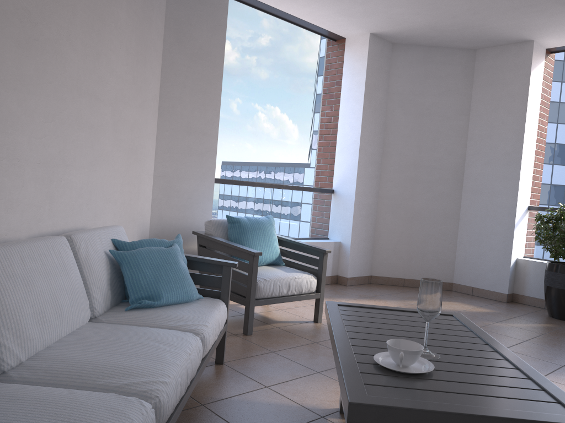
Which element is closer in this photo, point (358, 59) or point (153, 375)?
point (153, 375)

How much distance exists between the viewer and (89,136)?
8.75 ft

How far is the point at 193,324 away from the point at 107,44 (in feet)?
5.55

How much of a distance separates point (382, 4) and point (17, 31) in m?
3.64

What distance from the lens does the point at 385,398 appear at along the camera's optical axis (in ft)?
4.53

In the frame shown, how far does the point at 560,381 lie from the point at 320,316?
5.55 ft

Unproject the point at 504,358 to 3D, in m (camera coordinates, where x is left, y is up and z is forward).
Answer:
(-0.85, -0.56, 1.87)

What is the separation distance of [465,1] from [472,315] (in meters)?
2.93

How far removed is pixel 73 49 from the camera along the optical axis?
241 cm

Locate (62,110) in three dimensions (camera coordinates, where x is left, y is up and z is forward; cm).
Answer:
(106, 49, 235)

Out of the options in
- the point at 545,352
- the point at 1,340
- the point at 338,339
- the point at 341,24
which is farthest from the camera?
the point at 341,24

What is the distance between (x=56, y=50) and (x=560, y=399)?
2.42 meters

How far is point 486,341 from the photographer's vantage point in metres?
2.06

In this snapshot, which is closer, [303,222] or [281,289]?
[281,289]

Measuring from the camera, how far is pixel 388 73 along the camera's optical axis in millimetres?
5827

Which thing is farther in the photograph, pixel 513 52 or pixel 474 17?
pixel 513 52

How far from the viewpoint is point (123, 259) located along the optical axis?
7.89ft

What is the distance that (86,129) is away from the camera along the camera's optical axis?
2.63m

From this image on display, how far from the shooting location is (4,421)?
1185 millimetres

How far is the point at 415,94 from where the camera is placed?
5848 millimetres

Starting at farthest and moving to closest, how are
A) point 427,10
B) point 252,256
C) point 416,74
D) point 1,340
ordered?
point 416,74 → point 427,10 → point 252,256 → point 1,340

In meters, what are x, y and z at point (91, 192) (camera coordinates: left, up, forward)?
(1.08, 0.11, 2.76)

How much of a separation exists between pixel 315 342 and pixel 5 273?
7.34 feet
